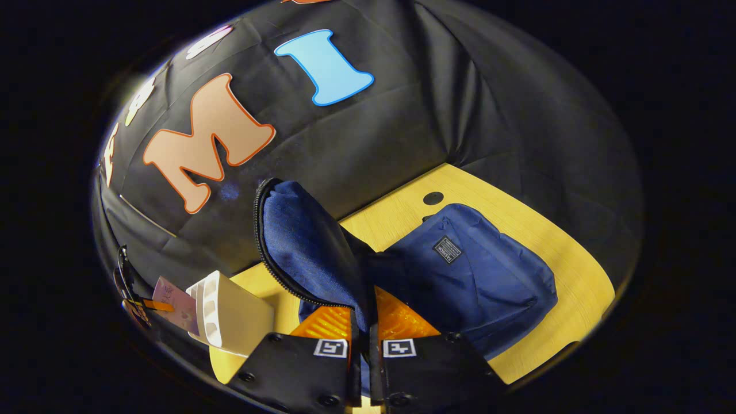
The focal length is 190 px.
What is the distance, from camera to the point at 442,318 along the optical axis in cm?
18.1

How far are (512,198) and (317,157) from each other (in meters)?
0.453

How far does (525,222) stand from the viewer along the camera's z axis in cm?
24.3

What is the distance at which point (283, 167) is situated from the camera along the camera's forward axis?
1.310 feet

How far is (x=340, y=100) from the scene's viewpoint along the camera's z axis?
0.344 metres

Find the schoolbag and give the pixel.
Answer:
(460, 276)

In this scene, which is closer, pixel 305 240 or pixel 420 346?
pixel 420 346

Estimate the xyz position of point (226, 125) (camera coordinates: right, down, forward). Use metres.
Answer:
(-0.324, -0.224, 0.281)

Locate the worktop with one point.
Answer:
[575,299]

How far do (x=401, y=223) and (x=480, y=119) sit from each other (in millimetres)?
433

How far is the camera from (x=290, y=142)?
37.0 cm

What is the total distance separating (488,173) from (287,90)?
644 mm

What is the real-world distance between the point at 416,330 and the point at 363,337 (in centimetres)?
2.8

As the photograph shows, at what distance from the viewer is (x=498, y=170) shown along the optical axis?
496 mm

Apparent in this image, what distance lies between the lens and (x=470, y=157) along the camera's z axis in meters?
0.500

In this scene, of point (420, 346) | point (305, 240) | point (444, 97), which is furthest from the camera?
point (444, 97)

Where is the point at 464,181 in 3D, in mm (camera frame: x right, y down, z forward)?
(244, -86, 414)

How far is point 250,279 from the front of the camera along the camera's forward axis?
0.531 m

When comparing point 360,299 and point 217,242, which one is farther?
point 217,242
